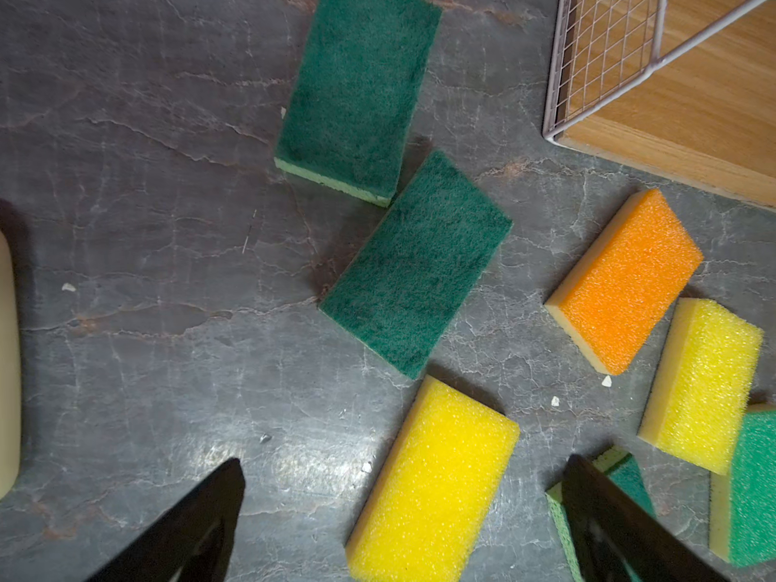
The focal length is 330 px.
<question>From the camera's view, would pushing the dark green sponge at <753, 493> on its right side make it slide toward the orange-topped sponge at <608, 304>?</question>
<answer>yes</answer>
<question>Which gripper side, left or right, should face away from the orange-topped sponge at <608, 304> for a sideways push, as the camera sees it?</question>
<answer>left</answer>
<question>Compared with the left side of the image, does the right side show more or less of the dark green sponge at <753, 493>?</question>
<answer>more</answer>
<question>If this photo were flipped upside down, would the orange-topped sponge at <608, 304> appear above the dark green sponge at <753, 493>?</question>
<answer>no</answer>
